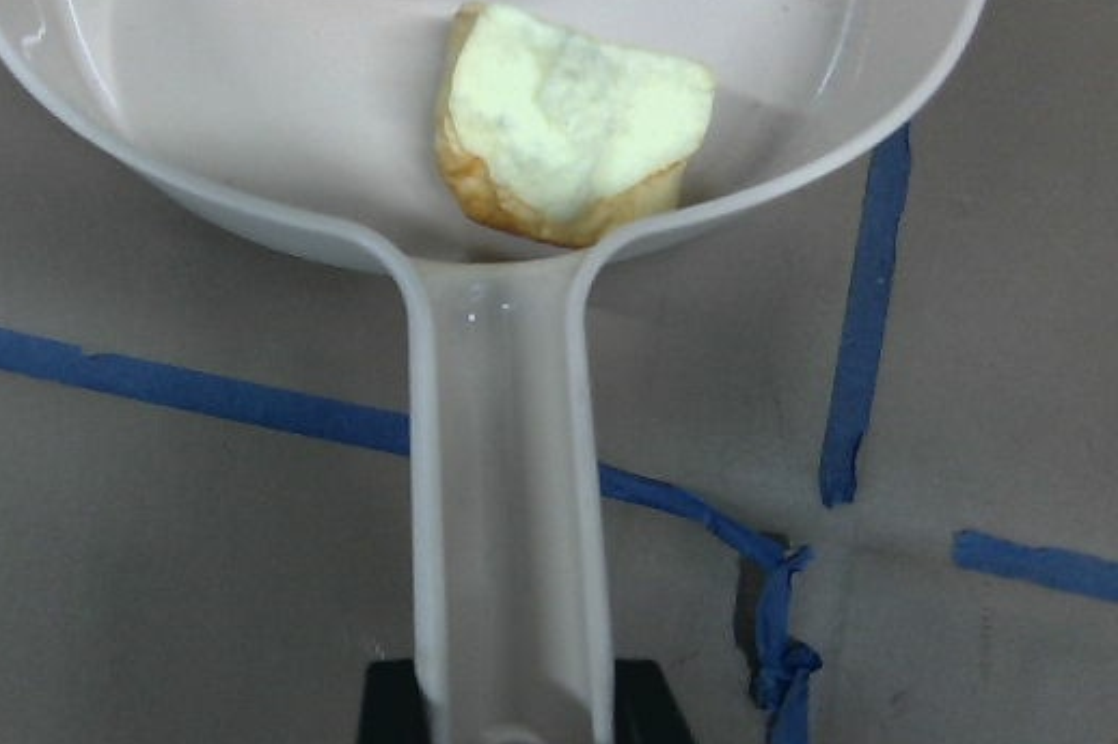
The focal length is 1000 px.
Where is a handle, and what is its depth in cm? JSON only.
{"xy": [516, 658], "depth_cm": 14.8}
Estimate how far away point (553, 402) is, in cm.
15.8
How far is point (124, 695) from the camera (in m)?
0.232
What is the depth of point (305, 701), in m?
0.232
